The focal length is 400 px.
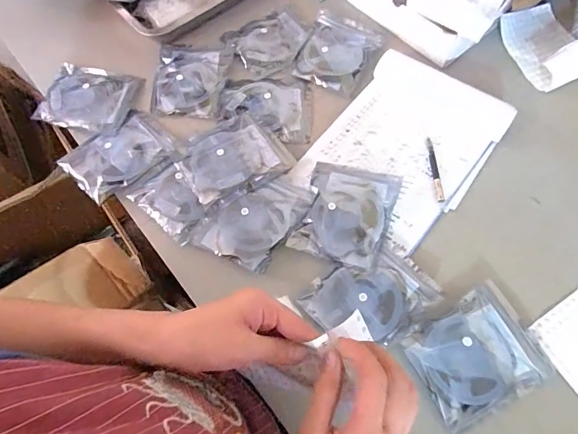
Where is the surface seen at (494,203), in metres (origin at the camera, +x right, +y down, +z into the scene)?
(0.298, -0.019, 0.581)

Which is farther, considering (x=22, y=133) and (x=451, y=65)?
(x=22, y=133)

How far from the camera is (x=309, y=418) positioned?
309mm

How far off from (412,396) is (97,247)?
535 mm

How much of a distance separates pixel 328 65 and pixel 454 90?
0.206 m

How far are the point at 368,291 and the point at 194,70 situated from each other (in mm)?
460

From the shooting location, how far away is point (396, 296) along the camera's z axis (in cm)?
51.7

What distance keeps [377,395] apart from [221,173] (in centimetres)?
38.7

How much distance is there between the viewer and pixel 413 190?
22.99 inches

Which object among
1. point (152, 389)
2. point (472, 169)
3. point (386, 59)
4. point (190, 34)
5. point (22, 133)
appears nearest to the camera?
point (152, 389)

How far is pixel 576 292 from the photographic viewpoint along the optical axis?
524 millimetres

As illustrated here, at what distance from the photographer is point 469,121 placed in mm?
613

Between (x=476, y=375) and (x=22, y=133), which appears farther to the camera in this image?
(x=22, y=133)

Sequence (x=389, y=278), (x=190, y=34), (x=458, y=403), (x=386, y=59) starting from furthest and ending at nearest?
(x=190, y=34) > (x=386, y=59) > (x=389, y=278) > (x=458, y=403)

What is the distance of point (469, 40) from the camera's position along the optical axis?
2.065 ft

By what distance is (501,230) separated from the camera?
56.6cm

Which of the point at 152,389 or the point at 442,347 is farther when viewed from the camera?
the point at 442,347

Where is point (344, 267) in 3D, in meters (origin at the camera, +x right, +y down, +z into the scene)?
(0.074, 0.067, 0.538)

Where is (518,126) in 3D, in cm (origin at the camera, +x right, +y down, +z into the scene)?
(35.6, -14.0, 61.9)

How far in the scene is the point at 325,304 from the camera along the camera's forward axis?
1.704ft

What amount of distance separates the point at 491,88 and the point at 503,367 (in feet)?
1.410

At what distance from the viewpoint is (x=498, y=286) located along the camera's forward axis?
529mm

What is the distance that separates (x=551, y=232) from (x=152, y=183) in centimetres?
57.5
